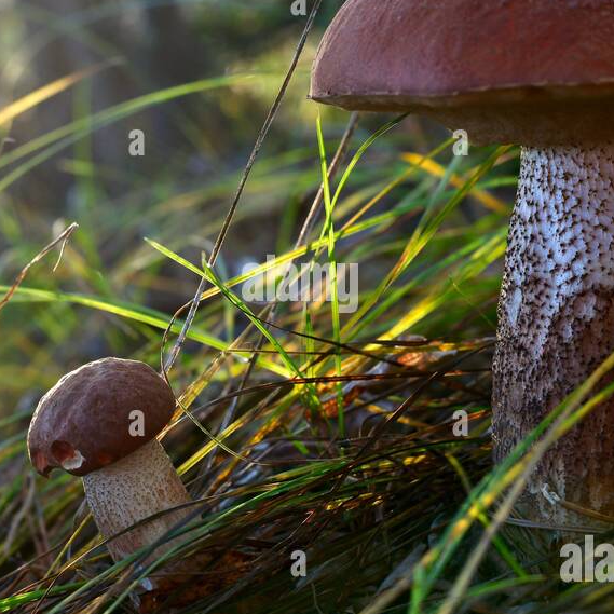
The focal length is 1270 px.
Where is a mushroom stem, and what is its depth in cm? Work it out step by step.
Pixel: (596, 316)
Edges: (596, 527), (604, 141)
Size in pixels = sqrt((604 - 596)^2 + (527 - 141)^2) = 386 px
True size: about 9.9 cm
Depth = focal length * true size / size in pixels = 1270 * 9.9 / 386 = 32.6 cm
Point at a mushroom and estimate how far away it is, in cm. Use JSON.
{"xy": [588, 155], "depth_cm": 31.6}
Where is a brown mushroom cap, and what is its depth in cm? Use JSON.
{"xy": [571, 38], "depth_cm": 26.8}
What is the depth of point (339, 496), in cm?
34.5
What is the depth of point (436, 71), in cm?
27.4
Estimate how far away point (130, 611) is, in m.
0.34
